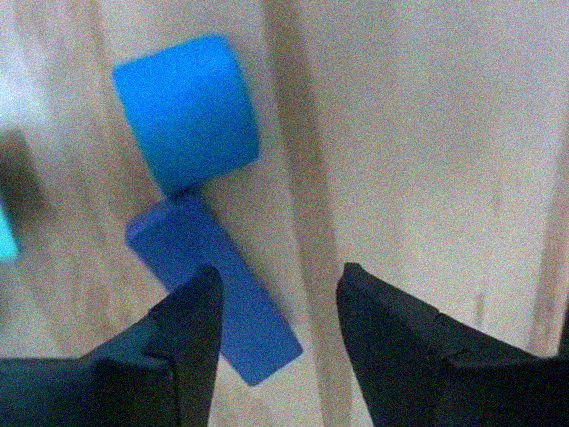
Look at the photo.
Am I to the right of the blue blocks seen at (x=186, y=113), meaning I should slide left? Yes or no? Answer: Yes.
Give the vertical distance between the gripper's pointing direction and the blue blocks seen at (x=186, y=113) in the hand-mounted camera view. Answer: Approximately 1.8 inches up.
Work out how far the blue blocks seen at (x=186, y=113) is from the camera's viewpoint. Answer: I'd say 3.8 inches.
